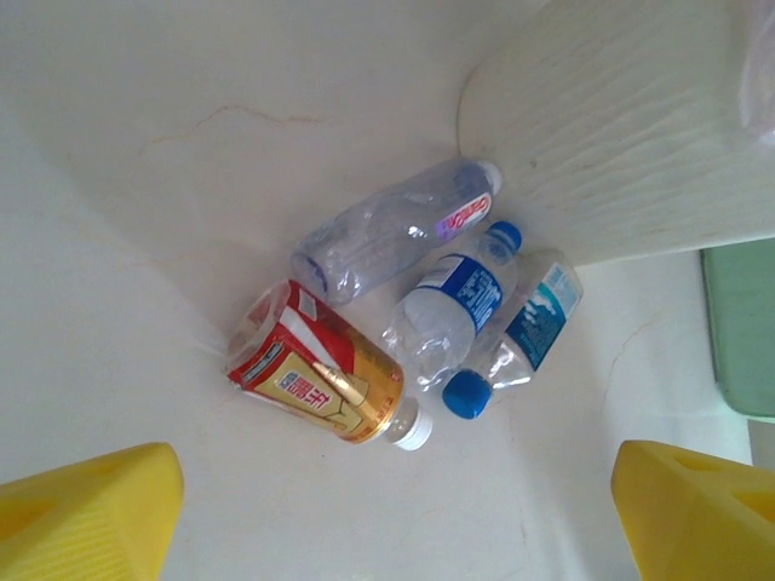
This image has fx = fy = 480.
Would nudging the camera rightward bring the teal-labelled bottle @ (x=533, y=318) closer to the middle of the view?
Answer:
Yes.
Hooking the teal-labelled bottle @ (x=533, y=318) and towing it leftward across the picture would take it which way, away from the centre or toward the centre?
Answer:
Toward the centre.
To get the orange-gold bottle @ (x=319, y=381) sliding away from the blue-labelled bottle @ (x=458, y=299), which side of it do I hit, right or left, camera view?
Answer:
Right.
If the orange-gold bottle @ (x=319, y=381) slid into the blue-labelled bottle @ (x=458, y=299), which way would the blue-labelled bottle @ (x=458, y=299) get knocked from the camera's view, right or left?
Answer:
Right.
